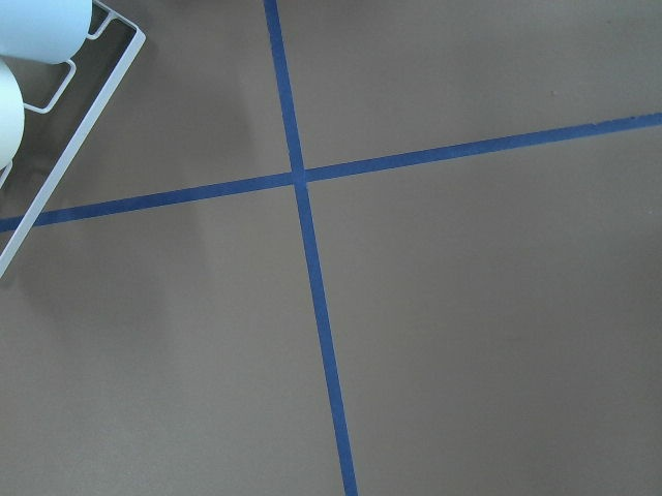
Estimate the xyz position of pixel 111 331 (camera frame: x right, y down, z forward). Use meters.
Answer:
(-0.171, 0.063, 0.374)

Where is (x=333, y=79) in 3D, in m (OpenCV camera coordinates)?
(0.002, -0.133, 0.372)

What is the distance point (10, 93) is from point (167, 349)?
0.667 ft

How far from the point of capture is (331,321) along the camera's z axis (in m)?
0.38

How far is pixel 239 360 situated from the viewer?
0.38 m

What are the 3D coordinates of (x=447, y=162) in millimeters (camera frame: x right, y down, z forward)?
(90, -69, 375)

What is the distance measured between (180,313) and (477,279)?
233 mm

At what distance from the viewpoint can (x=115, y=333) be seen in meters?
0.37

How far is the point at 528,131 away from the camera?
14.78 inches

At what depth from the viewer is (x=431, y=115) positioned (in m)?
0.37

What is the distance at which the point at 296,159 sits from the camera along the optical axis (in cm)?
37.3

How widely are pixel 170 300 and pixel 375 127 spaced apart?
0.685 feet

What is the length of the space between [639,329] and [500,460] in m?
0.15

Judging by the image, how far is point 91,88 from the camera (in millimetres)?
367

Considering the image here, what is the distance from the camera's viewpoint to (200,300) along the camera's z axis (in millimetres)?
375

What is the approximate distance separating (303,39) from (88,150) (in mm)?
186

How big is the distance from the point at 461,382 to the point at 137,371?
0.25 m

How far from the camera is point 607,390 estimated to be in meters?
0.38
